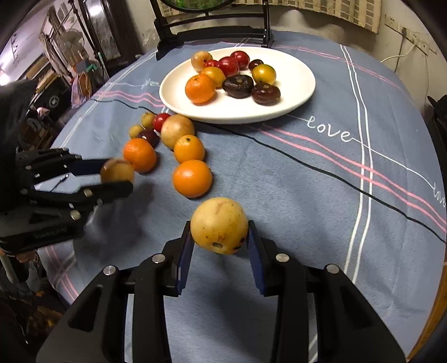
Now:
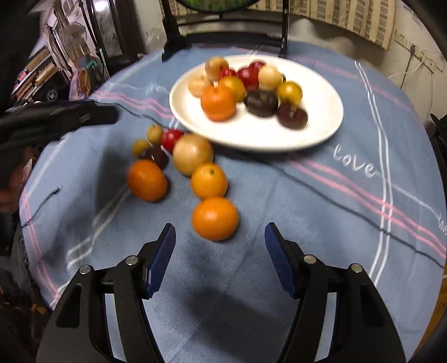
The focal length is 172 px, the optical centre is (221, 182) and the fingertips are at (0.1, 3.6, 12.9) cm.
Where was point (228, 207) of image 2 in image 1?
[203, 167]
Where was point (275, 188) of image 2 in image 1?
[247, 153]
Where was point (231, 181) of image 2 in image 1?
[209, 150]
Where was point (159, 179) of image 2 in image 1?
[148, 151]
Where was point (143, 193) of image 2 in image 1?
[135, 164]
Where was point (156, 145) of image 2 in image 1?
[150, 129]
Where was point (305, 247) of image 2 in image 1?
[275, 203]
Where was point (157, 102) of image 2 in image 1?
[151, 95]
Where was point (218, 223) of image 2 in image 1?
[193, 180]
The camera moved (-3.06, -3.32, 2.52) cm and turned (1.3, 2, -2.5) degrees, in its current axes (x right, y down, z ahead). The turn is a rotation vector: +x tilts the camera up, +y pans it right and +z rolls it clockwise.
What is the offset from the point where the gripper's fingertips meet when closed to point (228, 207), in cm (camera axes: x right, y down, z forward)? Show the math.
Match in image 1: (203, 167)
Lens distortion: small
With the camera's turn undone = (203, 167) rotated by (-1.3, -2, 2.5) degrees = (198, 170)
Disparity in y = 170 − 207 = -37 px
Pixels from centre = 170 − 182 = -12 px
Depth = (focal length × move down − pixels from centre × move ahead) / disparity = (172 × (-3.32) − (-12) × 2.52) / (-37) = (-571.04 − (-30.24)) / (-37) = -540.8 / (-37) = 14.6 cm
Right of the camera = (x − centre x) × depth / focal length = (228 − 221) × 14.6 / 172 = 0.6 cm
Down from the camera = (y − centre y) × depth / focal length = (207 − 182) × 14.6 / 172 = 2.1 cm
Offset = (right, down, depth) − fingertips = (0.6, 2.1, 14.6) − (0.1, 3.6, 12.9) = (0.5, -1.5, 1.7) cm
Between the fingers? no
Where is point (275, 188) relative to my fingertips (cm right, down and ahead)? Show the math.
Match in image 1: (247, 153)
Lens distortion: small
With the camera's turn undone = (247, 153) rotated by (-1.3, -2, 2.5) degrees = (242, 158)
Disparity in x = 242 − 275 = -33 px
Pixels from centre = 242 − 221 = 21 px
Depth = (focal length × move right − pixels from centre × move ahead) / disparity = (172 × (-3.06) − 21 × 2.52) / (-33) = (-526.32 − 52.92) / (-33) = -579.24 / (-33) = 17.6 cm
Right of the camera ≈ 5.7 cm
Down from the camera ≈ 0.7 cm
Offset = (right, down, depth) − fingertips = (5.7, 0.7, 17.6) − (0.1, 3.6, 12.9) = (5.6, -2.9, 4.7) cm
Between the fingers? no
